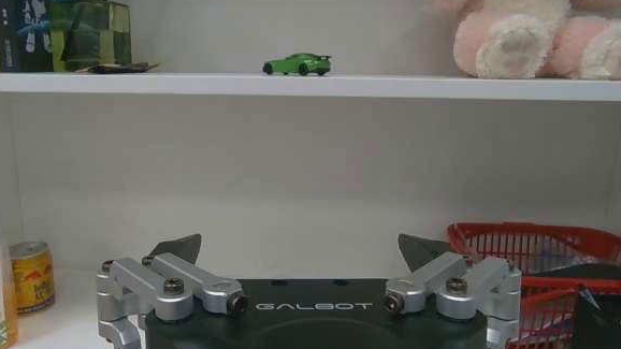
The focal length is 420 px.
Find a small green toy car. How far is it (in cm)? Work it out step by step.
Pixel: (300, 63)
Edge pixels: (264, 64), (330, 64)
Apparent size = 330 - 264 = 66 px
True size ≈ 7.7 cm
Distance = focal length × true size / apparent size = 420 × 7.7 / 66 = 49.0 cm
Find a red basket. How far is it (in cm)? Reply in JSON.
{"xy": [536, 247], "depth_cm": 65.6}
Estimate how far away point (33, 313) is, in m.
0.603
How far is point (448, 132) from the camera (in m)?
0.646
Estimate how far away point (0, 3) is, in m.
0.477
